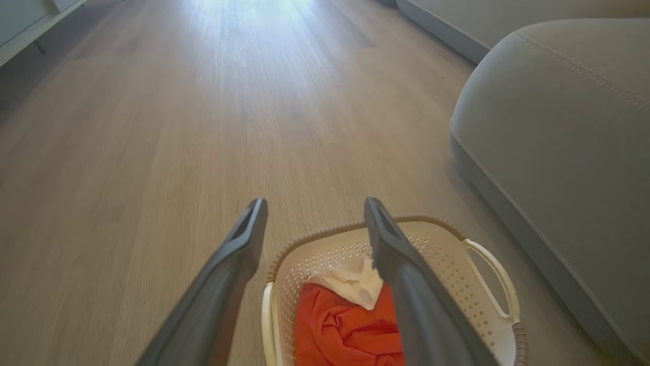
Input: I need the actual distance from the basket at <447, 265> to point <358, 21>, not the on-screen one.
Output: about 142.2 centimetres
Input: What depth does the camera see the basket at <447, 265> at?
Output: about 38.0 centimetres
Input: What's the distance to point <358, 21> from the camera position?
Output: about 139.0 centimetres
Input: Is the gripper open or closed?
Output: open
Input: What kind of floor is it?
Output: light wood-look floor
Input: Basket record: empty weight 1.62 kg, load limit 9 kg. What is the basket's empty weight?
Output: 1.62 kg
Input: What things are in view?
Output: a basket, red and cream cloth, a grey sofa, gripper fingers, part of a white cabinet
